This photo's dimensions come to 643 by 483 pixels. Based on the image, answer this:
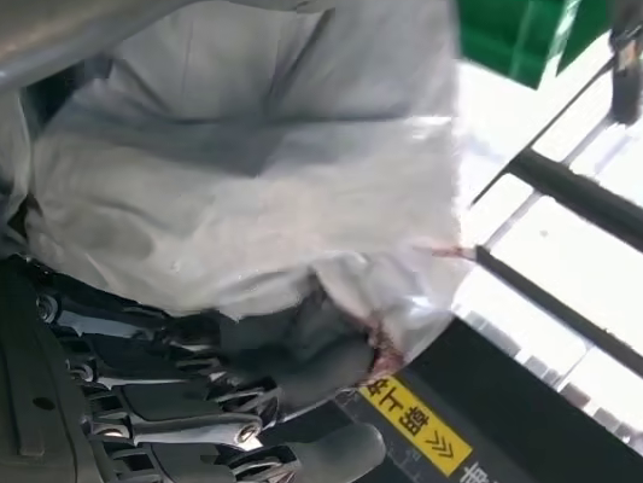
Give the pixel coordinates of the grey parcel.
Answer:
(239,180)

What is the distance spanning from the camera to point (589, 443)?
0.30 meters

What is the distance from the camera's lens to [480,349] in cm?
33.2

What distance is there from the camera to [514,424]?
1.013 feet

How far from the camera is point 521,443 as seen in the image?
0.30m

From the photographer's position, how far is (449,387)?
0.33 m

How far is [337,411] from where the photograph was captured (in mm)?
330

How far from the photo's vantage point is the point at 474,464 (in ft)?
0.99
